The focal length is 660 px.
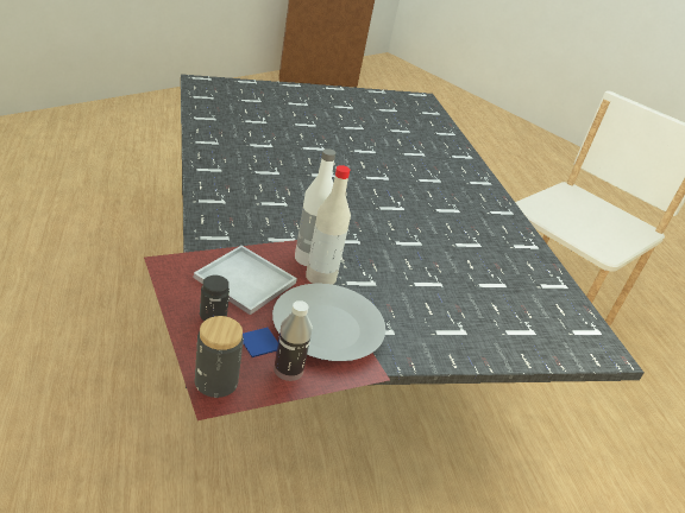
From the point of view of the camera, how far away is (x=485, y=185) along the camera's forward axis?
2.150 metres

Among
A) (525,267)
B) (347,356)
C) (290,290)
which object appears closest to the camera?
(347,356)

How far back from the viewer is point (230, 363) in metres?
1.193

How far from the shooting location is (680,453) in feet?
7.450

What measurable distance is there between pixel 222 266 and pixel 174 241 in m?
1.210

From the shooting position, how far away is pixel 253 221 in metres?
1.749

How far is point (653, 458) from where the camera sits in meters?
2.226

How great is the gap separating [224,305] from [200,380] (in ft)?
0.670

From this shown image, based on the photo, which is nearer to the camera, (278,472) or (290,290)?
(290,290)

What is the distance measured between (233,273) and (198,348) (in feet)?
1.246

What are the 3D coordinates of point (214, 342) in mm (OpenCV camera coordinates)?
(-229, 154, 1160)

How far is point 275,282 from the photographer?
1.553 metres

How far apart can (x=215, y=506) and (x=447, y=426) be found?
0.800 metres

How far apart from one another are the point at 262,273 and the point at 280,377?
0.333 meters

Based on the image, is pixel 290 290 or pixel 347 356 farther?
pixel 290 290

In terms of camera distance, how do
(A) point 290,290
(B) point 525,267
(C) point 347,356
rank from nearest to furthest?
(C) point 347,356
(A) point 290,290
(B) point 525,267

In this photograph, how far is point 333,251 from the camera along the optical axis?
1518 millimetres

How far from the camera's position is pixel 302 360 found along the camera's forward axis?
4.238 ft

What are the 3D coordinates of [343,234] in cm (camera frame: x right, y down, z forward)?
(0.0, -5.0, 150.2)

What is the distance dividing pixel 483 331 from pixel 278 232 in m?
0.577

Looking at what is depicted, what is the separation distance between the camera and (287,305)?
147.3cm

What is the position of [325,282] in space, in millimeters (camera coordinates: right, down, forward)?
(-42, 61, 1570)
